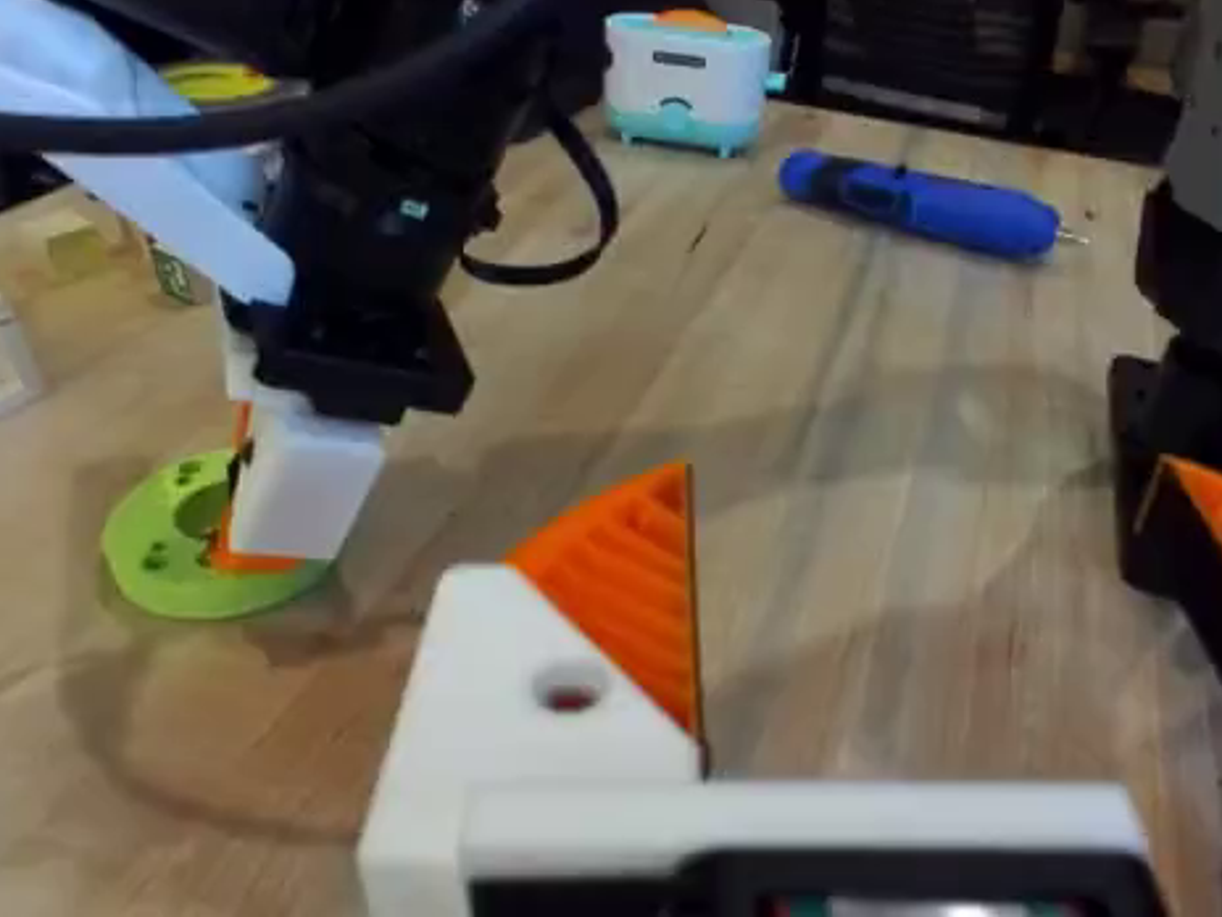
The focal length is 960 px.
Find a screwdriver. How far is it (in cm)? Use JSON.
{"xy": [983, 217], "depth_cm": 67.2}
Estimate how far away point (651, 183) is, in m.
0.745
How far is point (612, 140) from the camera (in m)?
0.812
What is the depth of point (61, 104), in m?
0.229
